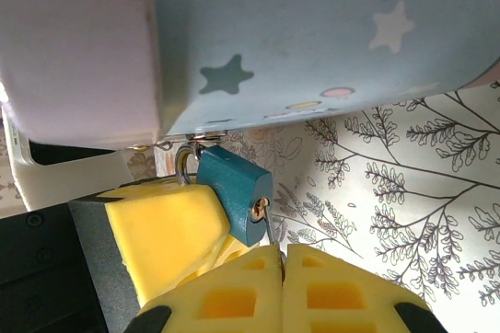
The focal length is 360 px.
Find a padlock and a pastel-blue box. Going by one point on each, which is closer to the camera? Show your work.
Padlock: at (237, 191), depth ≈ 10.7 cm
Pastel-blue box: at (347, 7), depth ≈ 4.9 cm
Compare the depths: 4.9 < 10.7
Answer: pastel-blue box
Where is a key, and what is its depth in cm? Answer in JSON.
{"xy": [268, 229], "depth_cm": 11.4}
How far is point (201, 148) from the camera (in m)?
0.118
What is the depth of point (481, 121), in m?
0.089
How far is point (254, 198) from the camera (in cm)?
10.5
